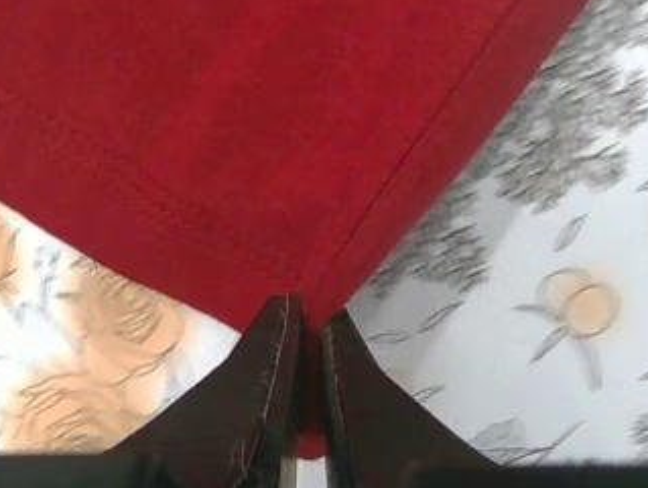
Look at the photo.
(1) Guess how far the surface at 39,438 is from the lens.
Solution: The camera is 196 millimetres from the surface at 39,438.
(2) How far from the camera would you say the surface at 563,159 is?
Solution: The surface at 563,159 sits about 151 millimetres away.
(3) dist the surface at 305,198 to the surface at 644,249?
Solution: It's about 66 millimetres.
(4) Estimate the real-world distance between the surface at 563,159 and the surface at 579,287.
Solution: Around 25 millimetres.
(5) What's the depth of the surface at 122,100 in this frame?
Solution: I'd say 166 millimetres.
